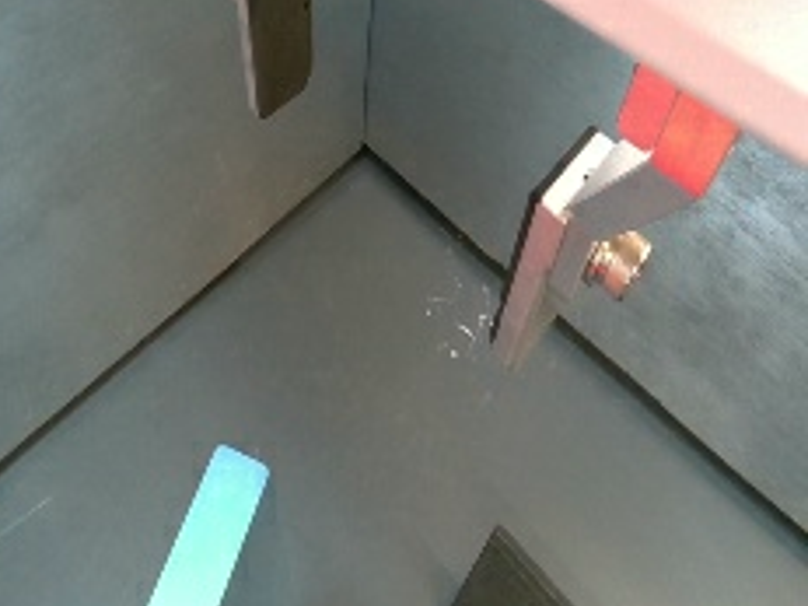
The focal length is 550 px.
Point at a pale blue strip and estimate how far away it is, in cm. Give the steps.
Pixel: (204, 558)
Endpoints: (172, 547), (231, 569)
Size in the image = sqrt((231 - 172)^2 + (569 - 547)^2) = 63 px
Actual size ≈ 1.5 cm
Distance = focal length * actual size / size in the image = 550 * 1.5 / 63 = 13.1 cm
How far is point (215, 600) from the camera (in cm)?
12.5
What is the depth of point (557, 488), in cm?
29.6
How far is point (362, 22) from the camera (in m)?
0.410
